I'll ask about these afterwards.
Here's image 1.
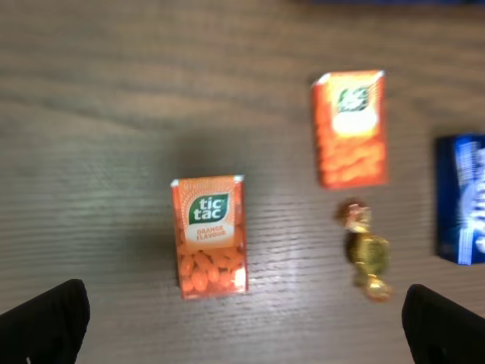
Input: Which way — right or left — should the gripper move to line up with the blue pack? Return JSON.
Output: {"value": "right"}
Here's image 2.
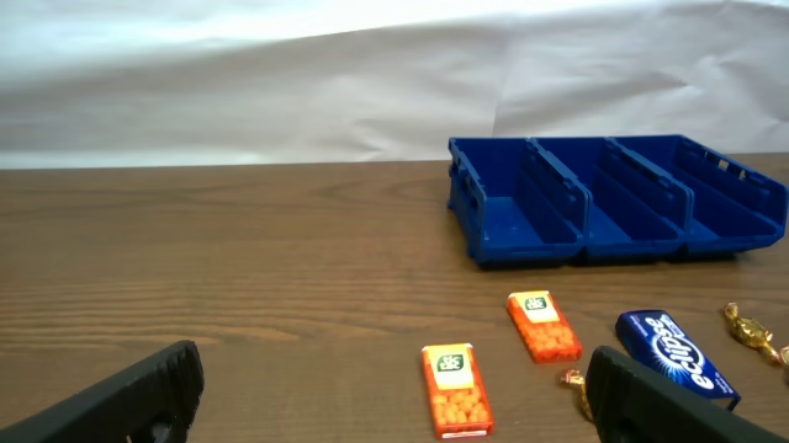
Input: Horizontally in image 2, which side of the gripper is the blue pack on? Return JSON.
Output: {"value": "right"}
